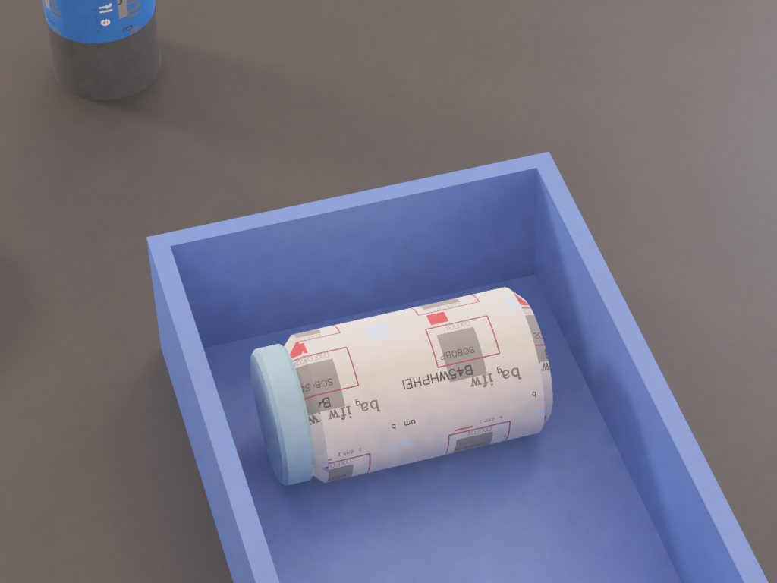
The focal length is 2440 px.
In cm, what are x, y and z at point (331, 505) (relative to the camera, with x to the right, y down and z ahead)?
(-2.6, 9.8, 112.4)

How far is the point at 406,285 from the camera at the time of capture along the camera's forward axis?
120.7 centimetres

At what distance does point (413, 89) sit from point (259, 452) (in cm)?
27.7

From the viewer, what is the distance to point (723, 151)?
4.249 ft

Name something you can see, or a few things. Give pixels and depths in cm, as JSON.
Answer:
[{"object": "jar", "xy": [402, 387], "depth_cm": 109.2}]

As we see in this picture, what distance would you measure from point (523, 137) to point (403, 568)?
303 mm

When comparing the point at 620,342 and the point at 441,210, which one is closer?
the point at 620,342

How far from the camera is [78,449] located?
3.793 ft

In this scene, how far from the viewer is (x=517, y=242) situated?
47.60 inches

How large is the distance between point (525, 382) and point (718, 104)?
286 mm

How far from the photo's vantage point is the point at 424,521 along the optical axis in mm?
1115

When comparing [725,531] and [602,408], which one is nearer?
[725,531]

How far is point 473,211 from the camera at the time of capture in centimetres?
118.6

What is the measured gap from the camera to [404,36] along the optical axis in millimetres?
1372

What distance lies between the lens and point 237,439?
3.787ft

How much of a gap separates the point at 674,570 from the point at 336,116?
35.6 centimetres

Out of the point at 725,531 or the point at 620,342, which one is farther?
the point at 620,342

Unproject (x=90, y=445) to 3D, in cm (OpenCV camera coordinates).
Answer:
(-14.1, 7.3, 115.8)
